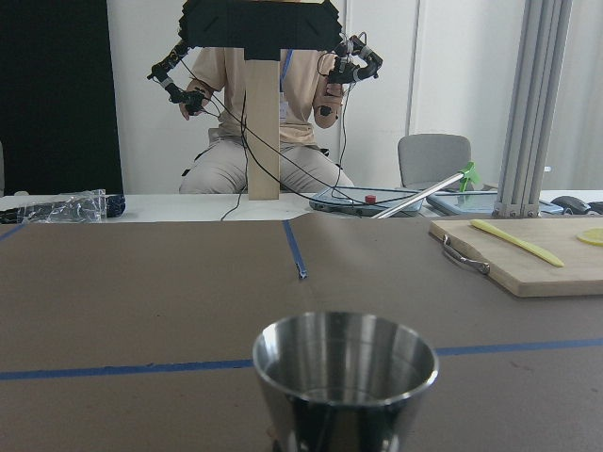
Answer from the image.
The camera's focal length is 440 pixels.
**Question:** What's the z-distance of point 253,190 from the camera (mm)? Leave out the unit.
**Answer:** 1305

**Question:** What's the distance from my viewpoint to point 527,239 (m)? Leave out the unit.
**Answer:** 0.582

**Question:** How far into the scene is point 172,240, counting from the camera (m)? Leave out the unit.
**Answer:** 0.607

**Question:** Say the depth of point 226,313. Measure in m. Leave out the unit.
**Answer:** 0.407

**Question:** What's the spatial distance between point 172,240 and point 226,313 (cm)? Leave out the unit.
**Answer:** 23.6

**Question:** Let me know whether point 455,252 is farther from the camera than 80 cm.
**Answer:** No.

